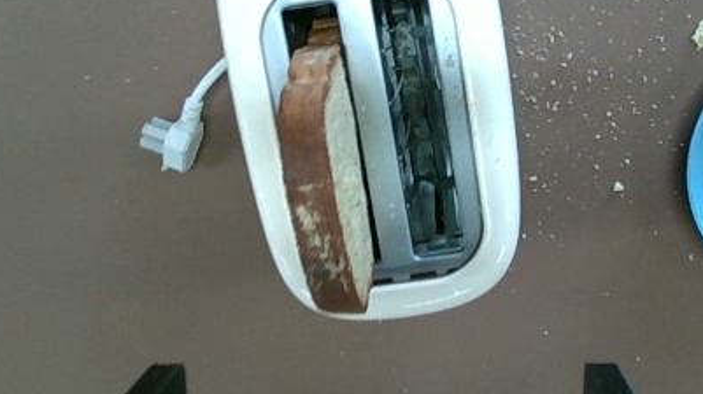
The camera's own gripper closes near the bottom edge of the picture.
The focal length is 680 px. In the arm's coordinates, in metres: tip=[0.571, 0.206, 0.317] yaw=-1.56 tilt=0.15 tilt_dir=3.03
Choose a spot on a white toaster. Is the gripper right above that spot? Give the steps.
White toaster: pixel (367, 83)
Spot straight below the gripper: (415, 167)
Error right in the image ≈ -0.022 m
Error up in the image ≈ 0.042 m
Image right, in the arm's axes = (cos(yaw), sin(yaw)) = (cos(-1.56), sin(-1.56)) = (0.011, -1.000)
Image up, in the arm's axes = (-sin(yaw), cos(yaw)) = (1.000, 0.011)
Move = error right × image right + error up × image up = -0.022 × (0.011, -1.000) + 0.042 × (1.000, 0.011) = (0.042, 0.022) m
New position = tip + move = (0.571, 0.206) + (0.042, 0.022) = (0.613, 0.228) m
Distance to move = √(0.042² + 0.022²) = 0.047 m
Lined up (within 0.02 m)? 0.047 ≥ 0.02, so no
